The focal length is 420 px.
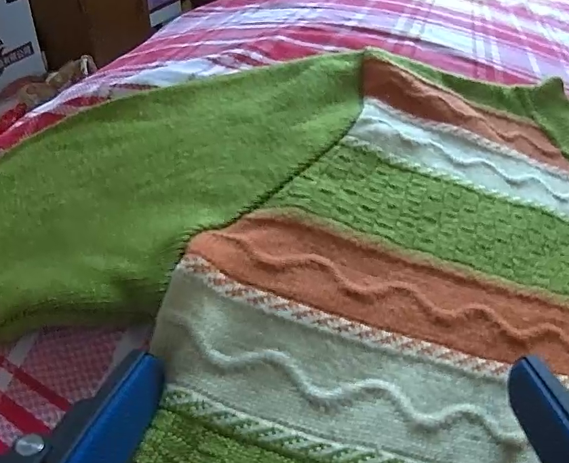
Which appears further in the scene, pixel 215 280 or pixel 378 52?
pixel 378 52

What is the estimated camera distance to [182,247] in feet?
0.414

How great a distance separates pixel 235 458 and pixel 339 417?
3.0 centimetres

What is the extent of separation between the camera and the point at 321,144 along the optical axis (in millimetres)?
174

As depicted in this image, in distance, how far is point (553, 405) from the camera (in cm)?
7.4

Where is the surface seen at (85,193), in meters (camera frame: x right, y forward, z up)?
(-0.084, 0.161, 0.016)

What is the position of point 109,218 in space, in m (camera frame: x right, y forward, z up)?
(-0.066, 0.148, 0.005)

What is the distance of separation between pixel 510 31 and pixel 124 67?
38.2cm

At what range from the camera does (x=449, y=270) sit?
13.7 cm

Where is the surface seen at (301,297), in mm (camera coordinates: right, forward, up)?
(5, 126, -20)

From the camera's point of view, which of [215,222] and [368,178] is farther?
[368,178]

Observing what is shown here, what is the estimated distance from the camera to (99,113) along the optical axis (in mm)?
203

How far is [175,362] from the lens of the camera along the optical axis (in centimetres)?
11.0

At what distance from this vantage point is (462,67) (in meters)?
0.267

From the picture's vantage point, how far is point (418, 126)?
19.7cm

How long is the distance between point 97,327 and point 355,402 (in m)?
0.083

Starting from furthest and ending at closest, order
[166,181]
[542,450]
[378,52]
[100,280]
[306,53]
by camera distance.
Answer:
[306,53]
[378,52]
[166,181]
[100,280]
[542,450]

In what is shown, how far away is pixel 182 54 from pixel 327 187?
195 millimetres

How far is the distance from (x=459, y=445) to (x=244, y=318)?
7.1 centimetres

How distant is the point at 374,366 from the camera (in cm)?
11.3

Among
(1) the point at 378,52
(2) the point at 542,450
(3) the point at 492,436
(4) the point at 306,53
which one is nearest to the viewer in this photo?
(2) the point at 542,450

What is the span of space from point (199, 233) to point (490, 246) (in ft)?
0.348
